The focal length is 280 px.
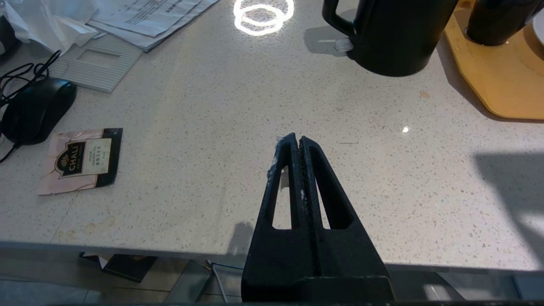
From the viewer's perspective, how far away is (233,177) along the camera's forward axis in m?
0.34

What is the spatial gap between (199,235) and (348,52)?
37.2cm

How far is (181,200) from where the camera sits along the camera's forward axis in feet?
1.06

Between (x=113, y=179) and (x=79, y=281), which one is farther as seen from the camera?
(x=79, y=281)

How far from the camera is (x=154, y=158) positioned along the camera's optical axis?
35.6 cm

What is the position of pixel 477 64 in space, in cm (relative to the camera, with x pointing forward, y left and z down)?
(43.1, -33.4, -14.2)

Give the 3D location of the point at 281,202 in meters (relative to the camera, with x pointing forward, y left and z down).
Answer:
(0.317, -0.012, 0.058)

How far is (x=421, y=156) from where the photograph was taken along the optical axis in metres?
0.35

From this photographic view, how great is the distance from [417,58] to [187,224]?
39.5cm

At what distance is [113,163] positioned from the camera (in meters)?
0.35

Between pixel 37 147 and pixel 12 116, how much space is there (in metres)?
0.05

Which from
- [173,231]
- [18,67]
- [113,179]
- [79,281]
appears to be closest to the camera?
[173,231]

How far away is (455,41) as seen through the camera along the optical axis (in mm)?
424

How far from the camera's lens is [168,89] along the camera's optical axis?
0.42 meters

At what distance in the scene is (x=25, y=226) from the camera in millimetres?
314

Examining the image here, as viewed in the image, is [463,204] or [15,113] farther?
[15,113]

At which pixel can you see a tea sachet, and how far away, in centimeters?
(83,159), 35.7 centimeters

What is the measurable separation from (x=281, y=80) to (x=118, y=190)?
27.7 centimetres
